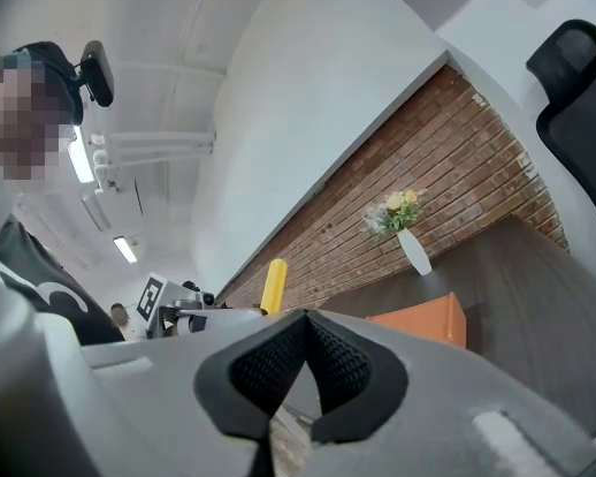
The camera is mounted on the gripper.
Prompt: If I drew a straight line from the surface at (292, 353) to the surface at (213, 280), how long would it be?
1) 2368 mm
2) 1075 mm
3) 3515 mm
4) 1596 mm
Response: 3

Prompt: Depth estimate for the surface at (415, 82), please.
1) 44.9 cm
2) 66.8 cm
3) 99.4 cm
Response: 1

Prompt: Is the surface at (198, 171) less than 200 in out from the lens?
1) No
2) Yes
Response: 2

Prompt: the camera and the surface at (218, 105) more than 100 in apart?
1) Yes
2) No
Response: 2

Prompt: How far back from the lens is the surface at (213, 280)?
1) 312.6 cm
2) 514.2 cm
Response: 1

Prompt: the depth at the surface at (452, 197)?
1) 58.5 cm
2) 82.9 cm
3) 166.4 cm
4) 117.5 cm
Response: 1

